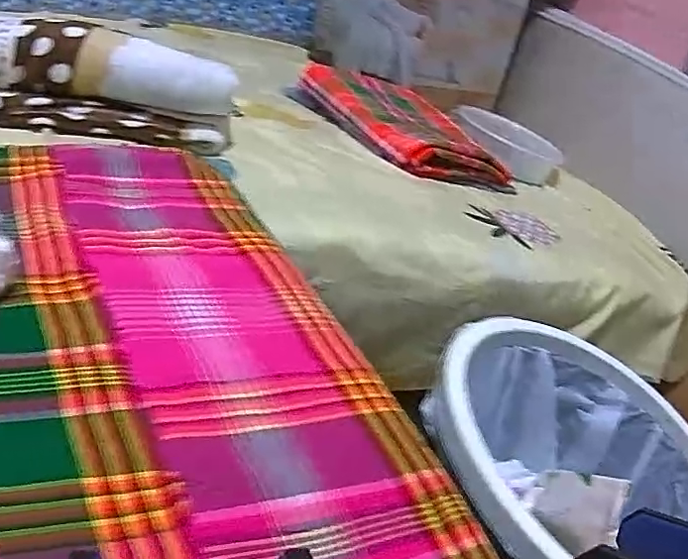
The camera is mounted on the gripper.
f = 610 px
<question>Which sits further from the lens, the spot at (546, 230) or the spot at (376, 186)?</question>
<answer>The spot at (546, 230), it's more distant.</answer>
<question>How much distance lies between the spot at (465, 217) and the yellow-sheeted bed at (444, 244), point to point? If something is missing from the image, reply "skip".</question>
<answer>I'd say 11.9 centimetres.</answer>
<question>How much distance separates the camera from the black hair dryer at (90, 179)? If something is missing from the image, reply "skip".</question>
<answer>skip</answer>
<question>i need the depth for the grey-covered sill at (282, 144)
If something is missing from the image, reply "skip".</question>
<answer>skip</answer>
